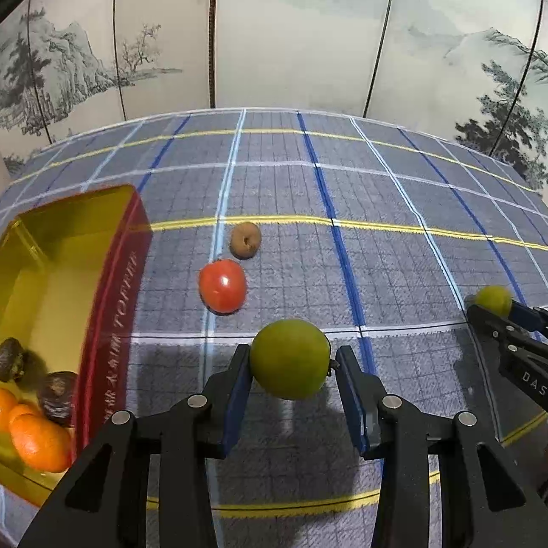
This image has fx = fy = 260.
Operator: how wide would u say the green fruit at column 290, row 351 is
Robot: 1.3in
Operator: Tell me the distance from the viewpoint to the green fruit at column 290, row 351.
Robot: 3.9in
